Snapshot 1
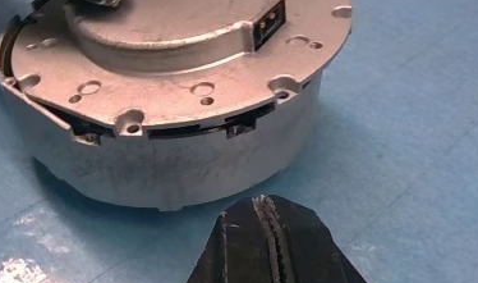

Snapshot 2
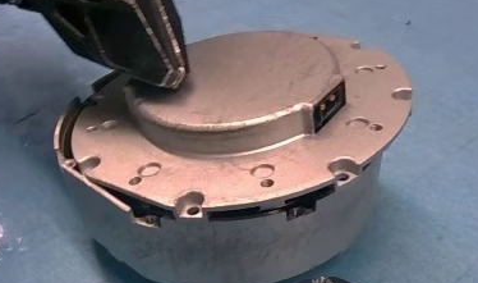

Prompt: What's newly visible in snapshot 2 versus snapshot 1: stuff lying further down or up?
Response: Up.

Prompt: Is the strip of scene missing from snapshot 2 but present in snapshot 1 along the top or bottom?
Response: Bottom.

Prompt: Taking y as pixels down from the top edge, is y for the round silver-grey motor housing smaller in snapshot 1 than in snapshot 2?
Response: Yes.

